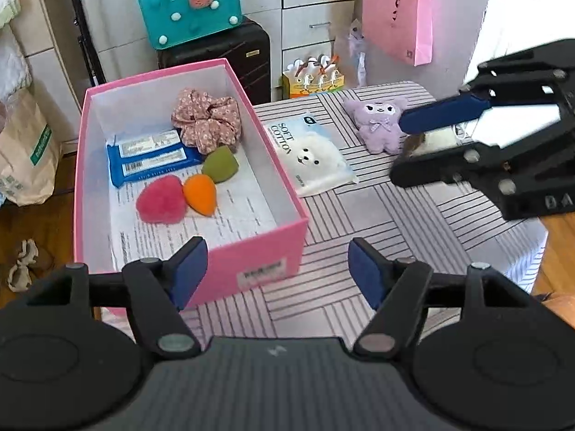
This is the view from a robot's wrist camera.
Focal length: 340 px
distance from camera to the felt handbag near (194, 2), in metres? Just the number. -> 0.880
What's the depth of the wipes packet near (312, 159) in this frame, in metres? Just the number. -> 0.455
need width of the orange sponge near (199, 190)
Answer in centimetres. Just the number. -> 3.8
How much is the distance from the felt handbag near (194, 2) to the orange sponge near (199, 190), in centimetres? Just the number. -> 70.2
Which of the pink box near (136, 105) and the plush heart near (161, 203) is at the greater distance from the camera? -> pink box
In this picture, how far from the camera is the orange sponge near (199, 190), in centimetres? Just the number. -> 39.7
